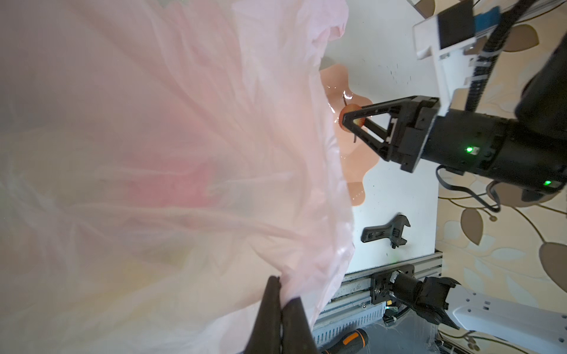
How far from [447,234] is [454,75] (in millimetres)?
736

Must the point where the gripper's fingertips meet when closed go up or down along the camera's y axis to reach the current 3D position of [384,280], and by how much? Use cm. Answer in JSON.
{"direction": "down", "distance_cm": 20.3}

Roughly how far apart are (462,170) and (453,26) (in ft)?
0.41

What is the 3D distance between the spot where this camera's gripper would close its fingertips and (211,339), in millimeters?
280

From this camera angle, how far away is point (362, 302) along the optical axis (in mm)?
481

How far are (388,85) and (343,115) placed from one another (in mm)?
396

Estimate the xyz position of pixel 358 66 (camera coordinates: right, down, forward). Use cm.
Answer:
(17.7, -24.2, 46.3)

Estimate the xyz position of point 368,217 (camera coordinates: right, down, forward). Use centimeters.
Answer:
(21.5, 9.6, 49.3)

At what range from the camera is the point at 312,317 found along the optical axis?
0.09 m

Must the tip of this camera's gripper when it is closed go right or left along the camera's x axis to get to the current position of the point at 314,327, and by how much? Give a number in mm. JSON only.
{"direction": "right", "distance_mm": 64}

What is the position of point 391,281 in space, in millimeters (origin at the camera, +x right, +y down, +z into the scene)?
(283, 256, 513)

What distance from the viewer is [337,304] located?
43.9 centimetres

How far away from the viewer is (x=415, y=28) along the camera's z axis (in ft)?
0.61

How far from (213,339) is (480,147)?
39.2cm

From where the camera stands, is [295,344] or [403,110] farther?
[403,110]

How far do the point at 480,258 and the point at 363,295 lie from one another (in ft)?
1.54

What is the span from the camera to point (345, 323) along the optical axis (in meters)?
0.45

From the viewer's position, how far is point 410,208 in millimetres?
592

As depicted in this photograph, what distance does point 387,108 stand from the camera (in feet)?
0.72

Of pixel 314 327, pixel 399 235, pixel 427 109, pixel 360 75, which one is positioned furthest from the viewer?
pixel 399 235

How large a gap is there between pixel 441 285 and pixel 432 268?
321 mm

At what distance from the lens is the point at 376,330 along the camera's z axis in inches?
20.18

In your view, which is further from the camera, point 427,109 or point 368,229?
point 368,229

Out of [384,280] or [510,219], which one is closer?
[384,280]

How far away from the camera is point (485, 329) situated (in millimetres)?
335

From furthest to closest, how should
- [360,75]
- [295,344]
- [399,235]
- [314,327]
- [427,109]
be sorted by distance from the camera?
[399,235] > [360,75] > [314,327] > [427,109] > [295,344]

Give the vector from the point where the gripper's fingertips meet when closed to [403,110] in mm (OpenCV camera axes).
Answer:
(125, -115, 109)
